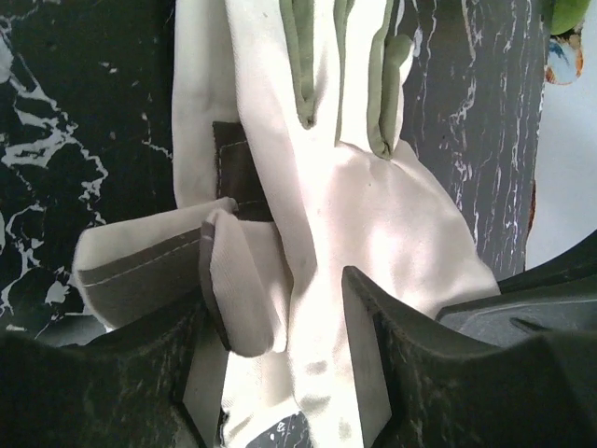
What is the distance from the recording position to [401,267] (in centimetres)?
18.4

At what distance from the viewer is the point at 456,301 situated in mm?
181

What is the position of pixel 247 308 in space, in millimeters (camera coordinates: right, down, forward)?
(-14, 25, 115)

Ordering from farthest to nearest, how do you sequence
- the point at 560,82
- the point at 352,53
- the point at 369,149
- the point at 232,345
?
the point at 560,82 → the point at 369,149 → the point at 352,53 → the point at 232,345

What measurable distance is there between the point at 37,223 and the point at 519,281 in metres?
0.21

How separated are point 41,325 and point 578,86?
0.69 metres

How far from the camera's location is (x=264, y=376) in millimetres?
180

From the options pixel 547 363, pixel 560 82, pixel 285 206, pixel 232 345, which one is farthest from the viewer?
pixel 560 82

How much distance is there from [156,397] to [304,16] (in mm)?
143

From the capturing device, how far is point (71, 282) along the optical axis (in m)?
0.13

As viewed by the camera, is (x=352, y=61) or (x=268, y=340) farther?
(x=352, y=61)

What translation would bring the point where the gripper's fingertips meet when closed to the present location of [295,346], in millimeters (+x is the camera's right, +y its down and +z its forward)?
(2, 31, 2)

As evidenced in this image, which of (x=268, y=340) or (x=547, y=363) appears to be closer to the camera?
(x=547, y=363)

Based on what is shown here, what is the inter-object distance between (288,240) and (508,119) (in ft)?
1.28

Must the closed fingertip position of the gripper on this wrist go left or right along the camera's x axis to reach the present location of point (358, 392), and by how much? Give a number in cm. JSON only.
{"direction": "right", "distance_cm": 2.1}

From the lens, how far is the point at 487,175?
0.39m

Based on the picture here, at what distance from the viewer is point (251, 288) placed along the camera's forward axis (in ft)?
0.38

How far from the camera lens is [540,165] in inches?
22.48

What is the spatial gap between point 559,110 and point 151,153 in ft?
2.08

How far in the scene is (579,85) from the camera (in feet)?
1.73

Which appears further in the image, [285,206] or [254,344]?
[285,206]

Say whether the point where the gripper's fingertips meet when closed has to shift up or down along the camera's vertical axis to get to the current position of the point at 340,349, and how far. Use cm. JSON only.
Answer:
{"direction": "down", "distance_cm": 3.7}

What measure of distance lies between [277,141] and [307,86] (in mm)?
30

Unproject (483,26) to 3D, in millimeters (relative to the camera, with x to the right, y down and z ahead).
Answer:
(178, -186, 335)

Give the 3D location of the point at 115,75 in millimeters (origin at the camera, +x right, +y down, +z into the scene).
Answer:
(-62, -54, 128)

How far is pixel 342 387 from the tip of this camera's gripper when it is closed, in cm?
6.2

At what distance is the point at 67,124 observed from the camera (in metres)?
0.12
